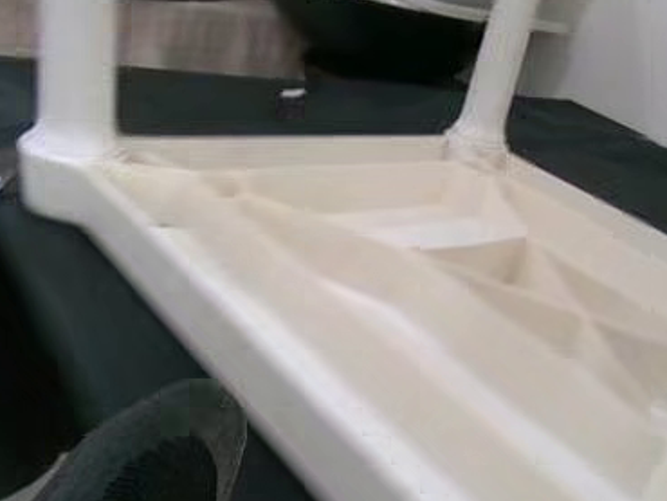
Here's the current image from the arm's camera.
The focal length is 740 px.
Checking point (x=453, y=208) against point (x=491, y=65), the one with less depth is point (x=453, y=208).
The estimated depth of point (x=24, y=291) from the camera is 0.377 m.
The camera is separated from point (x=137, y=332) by 0.346 m.
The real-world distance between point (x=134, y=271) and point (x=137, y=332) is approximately 0.037 m.
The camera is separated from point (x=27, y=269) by 0.387 m.
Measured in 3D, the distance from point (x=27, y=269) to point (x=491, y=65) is 0.365 m.
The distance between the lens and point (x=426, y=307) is 0.347 m.
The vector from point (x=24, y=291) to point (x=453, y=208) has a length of 0.262 m.
